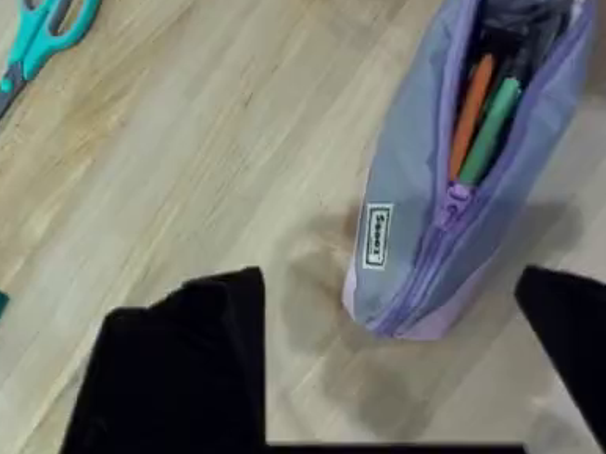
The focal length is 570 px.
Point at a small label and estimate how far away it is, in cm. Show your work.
Position in the image: (379, 211)
Edge pixels: (375, 269), (379, 205)
Size in pixels = sqrt((379 - 375)**2 + (269 - 205)**2) = 64 px
Actual size ~ 3.8 cm
Depth = focal length * actual size / size in pixels = 570 * 3.8 / 64 = 33.8 cm
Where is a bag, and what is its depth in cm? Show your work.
Position in the image: (434, 220)
Edge pixels: (387, 114), (533, 185)
Size in pixels = sqrt((533 - 387)**2 + (185 - 114)**2) = 162 px
Actual size ~ 8.5 cm
Depth = focal length * actual size / size in pixels = 570 * 8.5 / 162 = 29.9 cm
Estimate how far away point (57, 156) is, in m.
0.47
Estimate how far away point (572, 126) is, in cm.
36.4
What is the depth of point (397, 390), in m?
0.39
